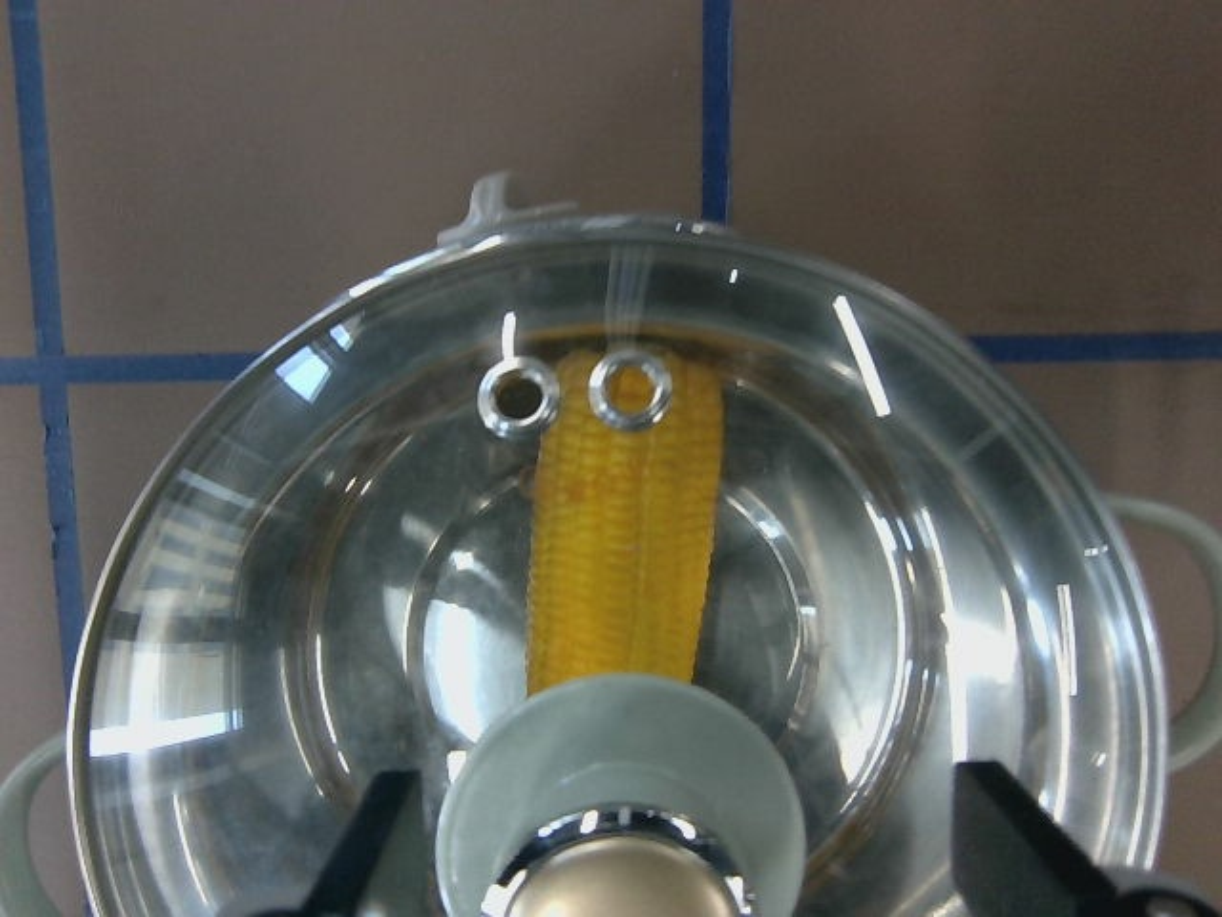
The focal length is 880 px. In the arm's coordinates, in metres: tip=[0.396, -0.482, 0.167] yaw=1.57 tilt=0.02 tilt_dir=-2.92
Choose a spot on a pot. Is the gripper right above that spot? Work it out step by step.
Pot: at (923, 602)
Where the gripper would land: (682, 784)
Offset right in the picture ≈ 0.077 m
Offset up in the picture ≈ 0.009 m
Picture right, in the arm's axes = (cos(yaw), sin(yaw)) = (cos(1.57), sin(1.57)) = (0.001, 1.000)
Picture up, in the arm's axes = (-sin(yaw), cos(yaw)) = (-1.000, 0.001)
Move = offset right × picture right + offset up × picture up = 0.077 × (0.001, 1.000) + 0.009 × (-1.000, 0.001) = (-0.009, 0.077) m
New position = tip + move = (0.396, -0.482) + (-0.009, 0.077) = (0.387, -0.405) m
Length of the move = √((-0.009)² + 0.077²) = 0.078 m
Lined up (within 0.02 m)? 0.078 ≥ 0.02, so no
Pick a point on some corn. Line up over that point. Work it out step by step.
Corn: at (625, 501)
Where the gripper would land: (682, 784)
Offset right in the picture ≈ -0.009 m
Offset up in the picture ≈ 0.043 m
Picture right, in the arm's axes = (cos(yaw), sin(yaw)) = (cos(1.57), sin(1.57)) = (0.001, 1.000)
Picture up, in the arm's axes = (-sin(yaw), cos(yaw)) = (-1.000, 0.001)
Move = offset right × picture right + offset up × picture up = -0.009 × (0.001, 1.000) + 0.043 × (-1.000, 0.001) = (-0.043, -0.009) m
New position = tip + move = (0.396, -0.482) + (-0.043, -0.009) = (0.353, -0.491) m
Length of the move = √((-0.043)² + (-0.009)²) = 0.044 m
Lined up to begin with (within 0.02 m)? 0.044 ≥ 0.02, so no
